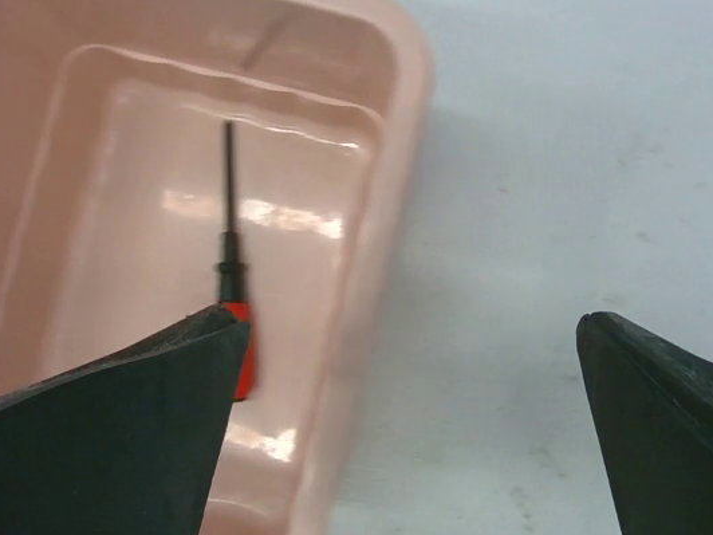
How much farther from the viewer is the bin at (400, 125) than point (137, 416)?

~11.4 centimeters

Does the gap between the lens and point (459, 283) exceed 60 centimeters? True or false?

False

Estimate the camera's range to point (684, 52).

~34.5 centimeters

